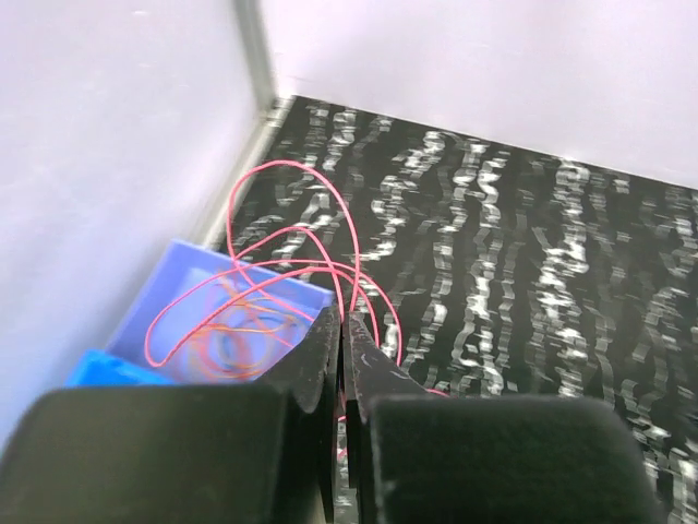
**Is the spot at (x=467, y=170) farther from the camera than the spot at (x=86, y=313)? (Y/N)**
Y

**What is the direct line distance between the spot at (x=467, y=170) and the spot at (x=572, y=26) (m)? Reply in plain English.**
Estimated: 0.244 m.

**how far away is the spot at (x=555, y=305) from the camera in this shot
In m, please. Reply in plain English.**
0.605 m or so.

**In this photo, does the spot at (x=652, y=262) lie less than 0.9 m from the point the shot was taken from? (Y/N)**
Y

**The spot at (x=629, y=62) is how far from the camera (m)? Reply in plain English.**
0.555 m or so.

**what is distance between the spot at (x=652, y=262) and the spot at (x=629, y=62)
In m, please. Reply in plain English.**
Somewhere around 0.289 m.

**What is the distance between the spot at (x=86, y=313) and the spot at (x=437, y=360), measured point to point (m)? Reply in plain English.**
Somewhere around 0.444 m.

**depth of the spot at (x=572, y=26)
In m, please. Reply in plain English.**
I'd say 0.537 m.

